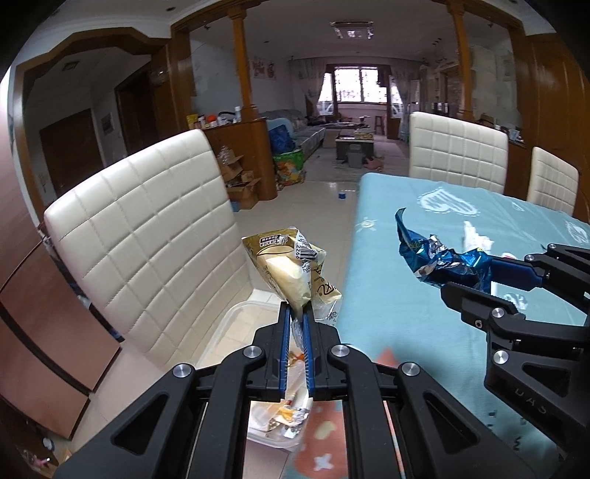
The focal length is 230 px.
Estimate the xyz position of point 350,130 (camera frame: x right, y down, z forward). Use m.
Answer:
(1.017, -2.200, 3.662)

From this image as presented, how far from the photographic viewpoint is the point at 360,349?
0.207 meters

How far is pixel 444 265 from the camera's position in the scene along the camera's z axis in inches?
4.74

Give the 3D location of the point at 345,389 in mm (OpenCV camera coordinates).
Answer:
(16, 45, 62)

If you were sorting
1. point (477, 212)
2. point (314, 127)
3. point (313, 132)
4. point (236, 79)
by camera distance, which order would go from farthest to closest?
point (314, 127) > point (313, 132) > point (236, 79) > point (477, 212)

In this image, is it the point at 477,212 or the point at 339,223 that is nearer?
the point at 477,212

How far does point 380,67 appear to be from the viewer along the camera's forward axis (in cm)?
391.1

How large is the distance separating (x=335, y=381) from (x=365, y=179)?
60.0 centimetres

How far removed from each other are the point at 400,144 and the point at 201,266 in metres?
5.293

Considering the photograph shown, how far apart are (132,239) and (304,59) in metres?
6.156

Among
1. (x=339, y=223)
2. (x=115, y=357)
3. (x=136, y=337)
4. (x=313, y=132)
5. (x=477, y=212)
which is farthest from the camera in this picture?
(x=313, y=132)

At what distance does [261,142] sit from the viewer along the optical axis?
2028 millimetres

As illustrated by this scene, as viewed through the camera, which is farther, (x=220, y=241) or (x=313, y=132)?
(x=313, y=132)

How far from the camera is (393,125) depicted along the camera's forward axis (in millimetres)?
4637

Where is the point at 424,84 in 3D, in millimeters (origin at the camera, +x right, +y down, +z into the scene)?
(2806, -3615, 3317)

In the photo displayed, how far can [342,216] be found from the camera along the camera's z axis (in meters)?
1.945

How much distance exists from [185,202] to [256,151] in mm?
1855

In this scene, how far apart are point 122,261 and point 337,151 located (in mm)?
3333

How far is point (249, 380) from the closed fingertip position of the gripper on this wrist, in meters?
0.068

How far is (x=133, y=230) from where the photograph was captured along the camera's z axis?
12.53 inches

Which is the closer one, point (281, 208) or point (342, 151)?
point (281, 208)

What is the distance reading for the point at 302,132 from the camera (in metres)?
3.804

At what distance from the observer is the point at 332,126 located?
14.780 ft

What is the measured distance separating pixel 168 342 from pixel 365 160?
3.289 meters

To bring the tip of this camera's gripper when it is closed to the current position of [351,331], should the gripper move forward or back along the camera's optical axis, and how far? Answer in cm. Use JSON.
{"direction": "forward", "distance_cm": 9.7}

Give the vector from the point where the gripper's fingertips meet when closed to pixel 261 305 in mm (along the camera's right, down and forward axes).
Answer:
(-68, 78, 322)

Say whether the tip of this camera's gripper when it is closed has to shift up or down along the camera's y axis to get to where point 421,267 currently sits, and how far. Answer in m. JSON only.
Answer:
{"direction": "up", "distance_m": 0.024}
